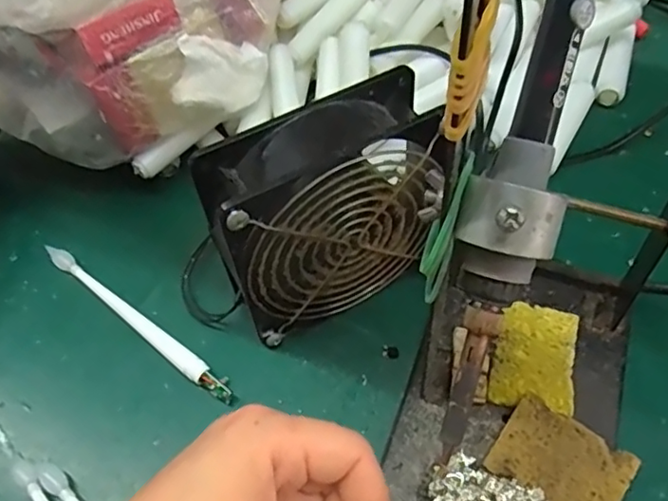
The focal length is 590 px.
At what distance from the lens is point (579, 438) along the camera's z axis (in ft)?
0.883

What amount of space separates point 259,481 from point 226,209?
0.104 meters

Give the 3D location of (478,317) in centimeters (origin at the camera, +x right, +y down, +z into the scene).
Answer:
(4.8, 2.2, 19.7)

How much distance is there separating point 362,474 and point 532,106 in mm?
140

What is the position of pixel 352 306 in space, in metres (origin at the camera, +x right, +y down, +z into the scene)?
(0.011, 0.032, 0.340)

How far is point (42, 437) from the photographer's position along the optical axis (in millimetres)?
309

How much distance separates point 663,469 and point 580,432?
0.048m

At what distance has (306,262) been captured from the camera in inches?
11.33

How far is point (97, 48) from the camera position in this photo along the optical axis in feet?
1.024

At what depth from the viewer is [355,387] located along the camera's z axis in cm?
31.6

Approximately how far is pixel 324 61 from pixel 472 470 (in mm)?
272

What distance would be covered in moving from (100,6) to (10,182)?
0.563ft

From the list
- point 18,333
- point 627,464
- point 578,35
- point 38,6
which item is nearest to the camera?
point 578,35

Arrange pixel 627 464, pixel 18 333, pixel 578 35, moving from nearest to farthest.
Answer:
pixel 578 35 → pixel 627 464 → pixel 18 333

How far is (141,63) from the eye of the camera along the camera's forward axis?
1.071ft

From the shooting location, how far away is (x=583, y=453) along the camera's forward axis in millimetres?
266

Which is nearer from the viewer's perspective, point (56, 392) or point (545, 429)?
point (545, 429)

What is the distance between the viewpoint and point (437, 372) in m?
0.299

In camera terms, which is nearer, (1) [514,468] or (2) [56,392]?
(1) [514,468]

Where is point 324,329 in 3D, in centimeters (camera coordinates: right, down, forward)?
(-0.6, 4.5, 33.7)

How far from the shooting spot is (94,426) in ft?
1.021
